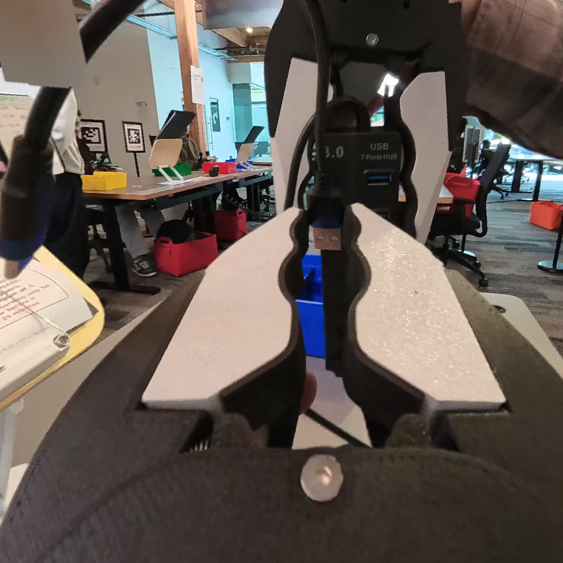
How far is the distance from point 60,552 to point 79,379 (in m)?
0.588

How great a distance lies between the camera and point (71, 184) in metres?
2.026

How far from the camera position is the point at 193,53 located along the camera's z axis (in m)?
4.127

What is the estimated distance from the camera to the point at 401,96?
0.522 feet

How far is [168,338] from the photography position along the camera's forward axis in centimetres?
8.0

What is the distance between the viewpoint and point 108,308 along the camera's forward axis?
244.3 centimetres

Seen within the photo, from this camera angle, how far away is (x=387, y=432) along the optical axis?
400 millimetres

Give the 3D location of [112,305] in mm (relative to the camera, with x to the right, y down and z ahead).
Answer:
(-1090, 126, 2482)

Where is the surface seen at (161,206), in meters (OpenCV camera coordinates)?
(-0.806, -0.546, 2.459)

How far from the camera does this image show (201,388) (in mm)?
70

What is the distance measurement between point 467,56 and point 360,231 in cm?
12.8

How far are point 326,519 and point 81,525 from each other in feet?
0.104

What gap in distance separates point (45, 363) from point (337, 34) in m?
0.318

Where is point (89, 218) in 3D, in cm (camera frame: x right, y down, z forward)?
(-138.6, -50.2, 270.4)

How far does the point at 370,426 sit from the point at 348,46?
403mm

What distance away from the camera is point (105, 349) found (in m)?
0.634

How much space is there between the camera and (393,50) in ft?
0.495
